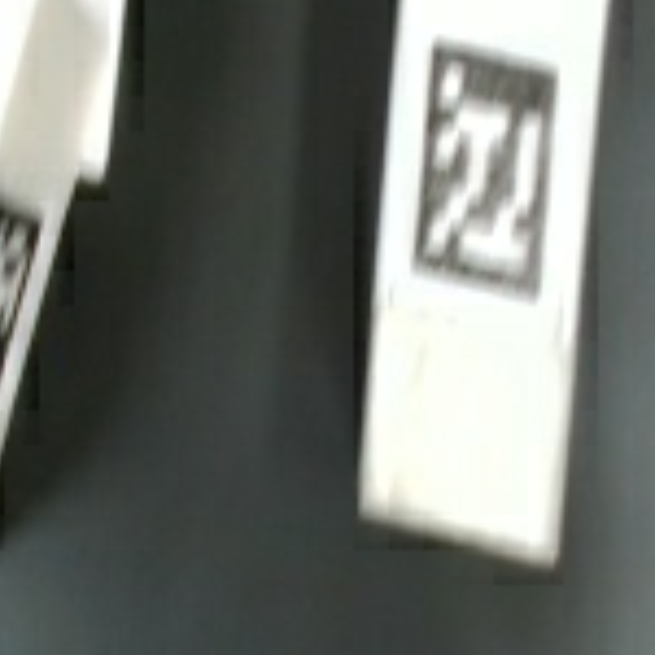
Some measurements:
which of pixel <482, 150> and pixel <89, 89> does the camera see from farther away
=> pixel <89, 89>
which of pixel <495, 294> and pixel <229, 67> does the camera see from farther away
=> pixel <229, 67>
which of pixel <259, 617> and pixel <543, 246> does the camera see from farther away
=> pixel <259, 617>
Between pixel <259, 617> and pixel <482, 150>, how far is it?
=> around 2.6 inches
